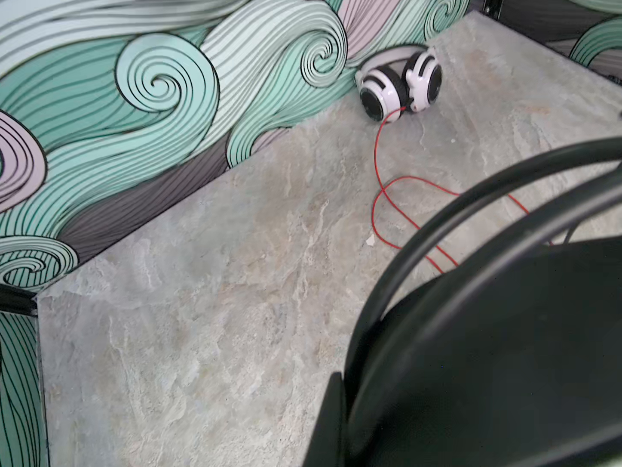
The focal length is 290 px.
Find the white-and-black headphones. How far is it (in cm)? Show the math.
Location: (388, 91)
Endpoints: (359, 91), (441, 70)
Size in the image = sqrt((441 - 359)**2 + (91 - 70)**2) = 85 px
Real size ~ 15.6 cm
Depth = focal length * real size / size in the image = 290 * 15.6 / 85 = 53.2 cm
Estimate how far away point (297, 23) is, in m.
0.528
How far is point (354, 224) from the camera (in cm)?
51.1
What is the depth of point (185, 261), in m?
0.530
